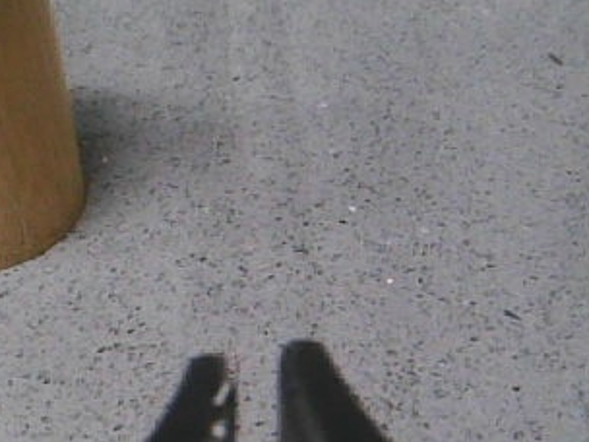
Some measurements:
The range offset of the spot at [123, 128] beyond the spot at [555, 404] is 10.6 centimeters.
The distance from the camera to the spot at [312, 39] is 50.2 centimeters.
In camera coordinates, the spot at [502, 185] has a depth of 42.1 centimeters.
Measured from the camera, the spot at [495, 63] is 48.6 centimeters away.
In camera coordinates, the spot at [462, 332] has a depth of 36.4 centimeters.
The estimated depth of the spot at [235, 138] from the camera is 44.3 centimeters.
